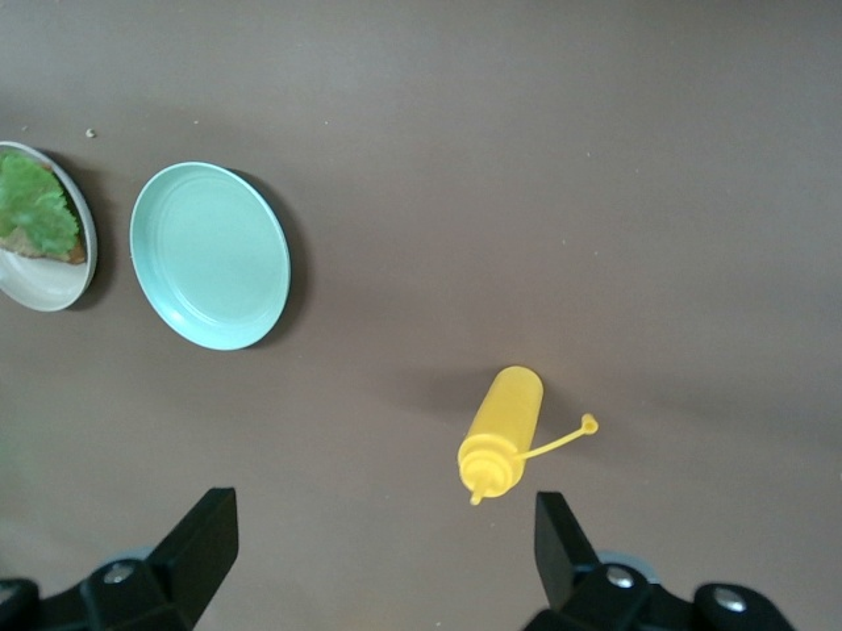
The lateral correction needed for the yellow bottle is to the right.
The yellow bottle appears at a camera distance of 14 in.
